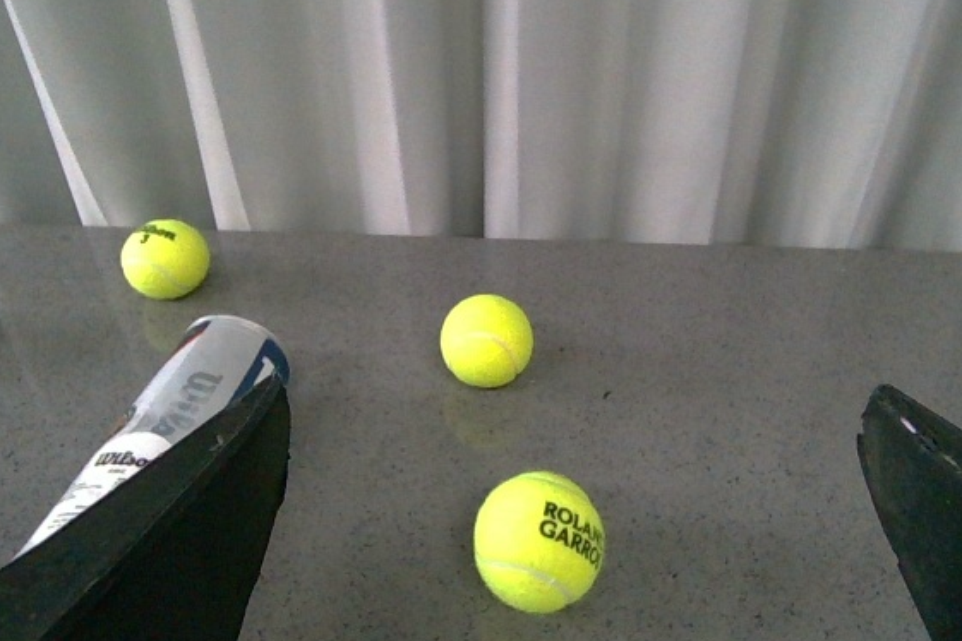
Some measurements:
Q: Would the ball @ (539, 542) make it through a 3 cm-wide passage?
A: no
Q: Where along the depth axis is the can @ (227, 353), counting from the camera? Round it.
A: around 42 cm
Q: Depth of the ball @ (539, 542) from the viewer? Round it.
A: around 33 cm
